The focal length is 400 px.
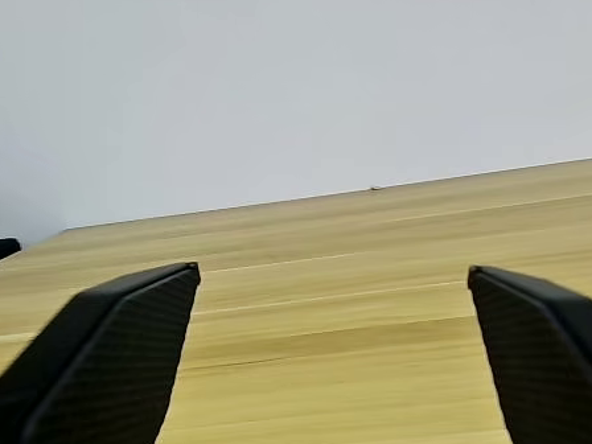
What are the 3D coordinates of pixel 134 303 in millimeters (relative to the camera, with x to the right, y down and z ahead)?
(-29, 14, 72)

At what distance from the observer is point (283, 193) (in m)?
0.85

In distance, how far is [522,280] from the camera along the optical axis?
77 mm

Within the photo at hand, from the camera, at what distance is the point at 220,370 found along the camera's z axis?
0.34 m

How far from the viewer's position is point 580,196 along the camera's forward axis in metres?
0.60

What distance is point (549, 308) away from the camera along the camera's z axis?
0.06 meters

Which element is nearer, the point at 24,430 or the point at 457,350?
the point at 24,430

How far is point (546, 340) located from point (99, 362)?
0.07 m

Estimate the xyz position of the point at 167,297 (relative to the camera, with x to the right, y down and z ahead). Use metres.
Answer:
(-0.027, 0.016, 0.086)

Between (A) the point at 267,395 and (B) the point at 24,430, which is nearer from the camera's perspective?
(B) the point at 24,430

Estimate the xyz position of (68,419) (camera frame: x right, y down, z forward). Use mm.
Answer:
(-30, 26, 54)

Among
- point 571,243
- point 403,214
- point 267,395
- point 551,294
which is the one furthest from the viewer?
point 403,214

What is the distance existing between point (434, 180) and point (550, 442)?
2.627ft

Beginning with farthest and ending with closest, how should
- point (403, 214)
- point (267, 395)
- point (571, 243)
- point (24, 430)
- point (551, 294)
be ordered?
point (403, 214)
point (571, 243)
point (267, 395)
point (551, 294)
point (24, 430)

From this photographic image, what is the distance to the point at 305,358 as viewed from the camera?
1.084 feet

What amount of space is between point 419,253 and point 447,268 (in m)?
0.06

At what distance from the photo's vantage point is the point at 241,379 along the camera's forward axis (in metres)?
0.32

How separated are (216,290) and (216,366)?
15.5 centimetres

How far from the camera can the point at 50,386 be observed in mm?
53

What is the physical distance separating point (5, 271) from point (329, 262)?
561 mm

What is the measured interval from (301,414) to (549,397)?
0.23 m

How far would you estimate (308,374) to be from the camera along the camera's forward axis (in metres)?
0.31
